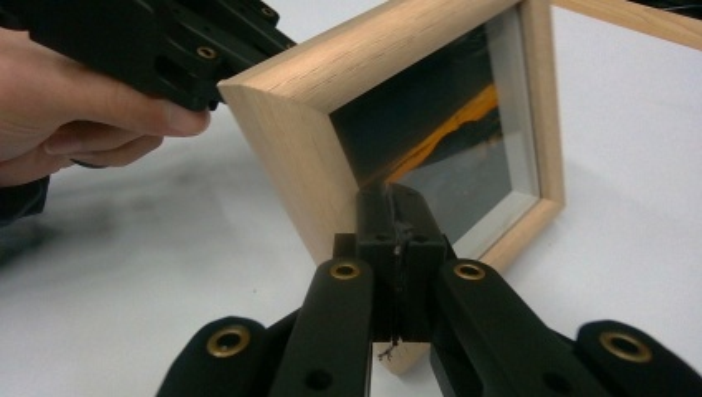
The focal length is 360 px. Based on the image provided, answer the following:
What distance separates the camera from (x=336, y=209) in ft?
0.331

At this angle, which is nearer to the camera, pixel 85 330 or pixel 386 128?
pixel 386 128

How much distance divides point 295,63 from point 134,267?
0.548 ft

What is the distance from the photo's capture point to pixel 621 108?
0.238m

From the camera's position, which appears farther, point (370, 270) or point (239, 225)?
point (239, 225)

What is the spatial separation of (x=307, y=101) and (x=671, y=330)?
0.574 feet

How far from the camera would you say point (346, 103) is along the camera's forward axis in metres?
0.095

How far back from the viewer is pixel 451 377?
7.0 centimetres

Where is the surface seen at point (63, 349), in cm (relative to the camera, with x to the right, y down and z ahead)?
(-13.7, 7.2, 17.1)

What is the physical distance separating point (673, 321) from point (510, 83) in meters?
0.122

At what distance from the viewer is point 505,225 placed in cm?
17.1

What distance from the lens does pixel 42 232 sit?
219 mm

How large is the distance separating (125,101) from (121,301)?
0.361 ft

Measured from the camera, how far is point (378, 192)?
0.106 meters

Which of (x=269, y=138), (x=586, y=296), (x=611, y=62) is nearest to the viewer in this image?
(x=269, y=138)

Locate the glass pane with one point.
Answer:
(451, 156)

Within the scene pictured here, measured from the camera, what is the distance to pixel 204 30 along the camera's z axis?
0.121m

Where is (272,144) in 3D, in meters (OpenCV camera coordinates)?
(-0.019, -0.014, 0.090)
